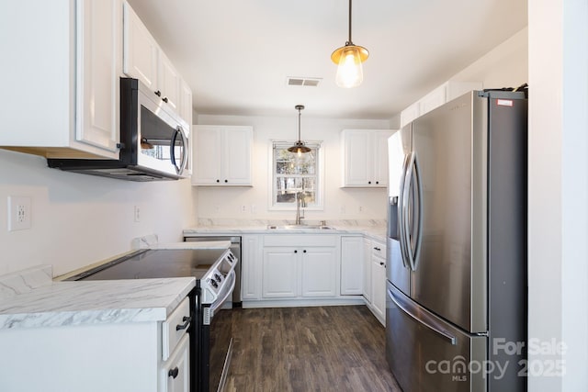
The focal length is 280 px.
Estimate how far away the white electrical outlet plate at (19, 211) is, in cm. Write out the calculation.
Edge pixels: (19, 196), (19, 230)
Actual span: about 13.7 cm
Span in the image = 230 - 196 = 34 px
Distance from the camera = focal length * actual span / span in the image = 280 * 13.7 / 34 = 112.8 cm
